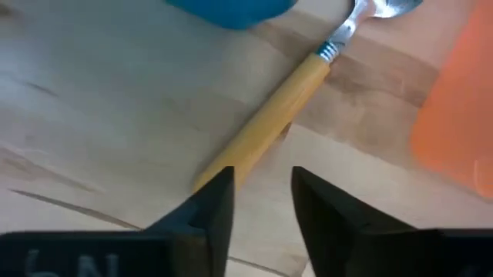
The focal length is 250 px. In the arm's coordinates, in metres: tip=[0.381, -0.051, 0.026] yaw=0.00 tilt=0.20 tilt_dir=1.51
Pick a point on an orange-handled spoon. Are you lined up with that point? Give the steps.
Orange-handled spoon: pixel (269, 122)
Spot straight below the gripper: (263, 159)
Offset right in the picture ≈ 0.002 m
Offset up in the picture ≈ 0.022 m
Picture right, in the arm's axes = (cos(yaw), sin(yaw)) = (cos(0.00), sin(0.00)) = (1.000, 0.000)
Picture up, in the arm's axes = (-sin(yaw), cos(yaw)) = (0.000, 1.000)
Move = offset right × picture right + offset up × picture up = 0.002 × (1.000, 0.000) + 0.022 × (0.000, 1.000) = (0.002, 0.022) m
Target = tip + move = (0.381, -0.051) + (0.002, 0.022) = (0.383, -0.029) m
Distance to move = √(0.002² + 0.022²) = 0.022 m
Lined up (within 0.02 m)? 0.022 ≥ 0.02, so no
